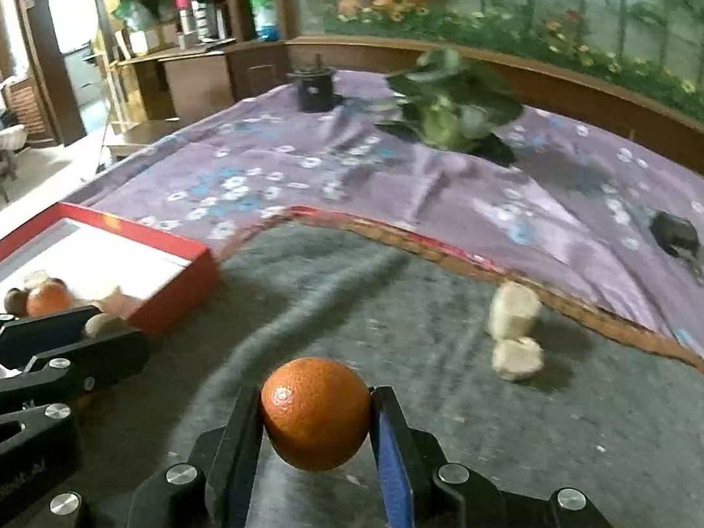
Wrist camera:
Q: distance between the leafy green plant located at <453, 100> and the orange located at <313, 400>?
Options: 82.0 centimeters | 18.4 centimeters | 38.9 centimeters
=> 38.9 centimeters
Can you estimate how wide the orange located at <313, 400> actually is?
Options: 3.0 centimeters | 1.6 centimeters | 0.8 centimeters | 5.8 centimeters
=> 3.0 centimeters
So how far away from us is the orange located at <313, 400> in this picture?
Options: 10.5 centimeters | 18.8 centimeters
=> 10.5 centimeters
